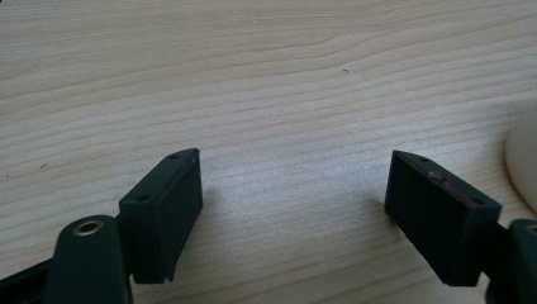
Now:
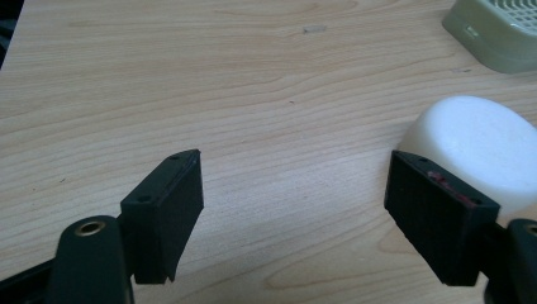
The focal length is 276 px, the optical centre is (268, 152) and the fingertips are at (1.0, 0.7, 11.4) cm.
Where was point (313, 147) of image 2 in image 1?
[376, 134]
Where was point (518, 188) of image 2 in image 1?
out of view
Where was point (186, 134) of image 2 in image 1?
[204, 111]
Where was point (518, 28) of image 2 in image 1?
out of view
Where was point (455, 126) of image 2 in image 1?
out of view
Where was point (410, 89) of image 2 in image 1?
[517, 55]
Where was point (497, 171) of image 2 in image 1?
out of view
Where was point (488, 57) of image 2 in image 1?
out of view
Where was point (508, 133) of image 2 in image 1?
out of view
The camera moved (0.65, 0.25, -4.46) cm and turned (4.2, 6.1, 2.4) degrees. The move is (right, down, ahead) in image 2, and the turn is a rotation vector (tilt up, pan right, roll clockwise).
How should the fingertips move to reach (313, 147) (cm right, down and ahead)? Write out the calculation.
Match in image 1: (376, 134)
Lens distortion: small
Corrected for the turn = (376, 134) rotated by (-4.2, -6.1, -2.4) degrees = (343, 151)
Shift in x = 343 - 313 = 30 px
Pixels from centre = 343 - 268 = 75 px
Depth = (focal length * move right - pixels from centre * move ahead) / shift = (276 * 0.65 - 75 * (-4.46)) / 30 = (179.4 - (-334.5)) / 30 = 513.9 / 30 = 17.1 cm
Right of the camera = (x - centre x) * depth / focal length = (313 - 268) * 17.1 / 276 = 2.8 cm
Down from the camera = (y - centre y) * depth / focal length = (147 - 152) * 17.1 / 276 = -0.3 cm
From the fingertips = (right, down, depth) - fingertips = (2.8, -0.3, 17.1) - (1.0, 0.7, 11.4) = (1.8, -1.0, 5.7) cm
If I closed now, would that point be between the fingertips? no
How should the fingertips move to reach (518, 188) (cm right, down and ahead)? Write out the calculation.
Match in image 1: out of view, so can't triangulate
Depth: about 12.3 cm
Right of the camera: about 11.3 cm
Down from the camera: about 1.6 cm
From the fingertips = (right, down, depth) - fingertips = (11.3, 1.6, 12.3) - (1.0, 0.7, 11.4) = (10.3, 0.9, 0.9) cm
If I closed now, would that point be between the fingertips? no
